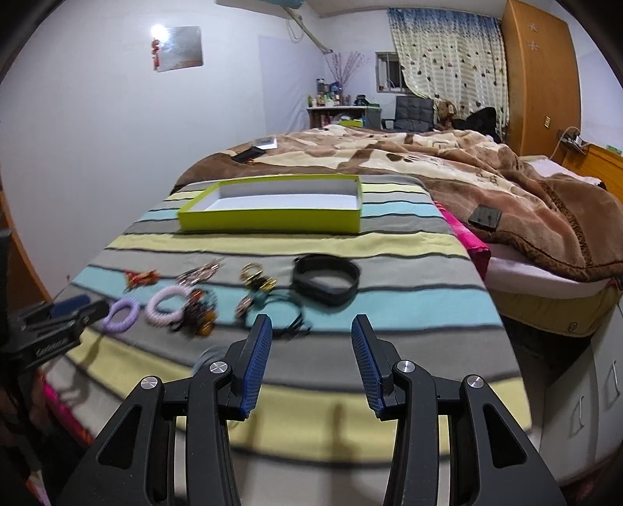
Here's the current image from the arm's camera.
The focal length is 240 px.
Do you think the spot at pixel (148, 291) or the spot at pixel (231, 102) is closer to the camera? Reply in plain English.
the spot at pixel (148, 291)
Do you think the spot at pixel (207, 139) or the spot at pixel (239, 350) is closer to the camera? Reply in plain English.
the spot at pixel (239, 350)
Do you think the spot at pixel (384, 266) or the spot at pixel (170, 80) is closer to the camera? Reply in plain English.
the spot at pixel (384, 266)
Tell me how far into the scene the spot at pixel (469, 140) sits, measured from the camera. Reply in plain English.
Approximately 100.6 cm.
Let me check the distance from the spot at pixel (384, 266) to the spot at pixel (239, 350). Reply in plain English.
I get 18.9 cm.
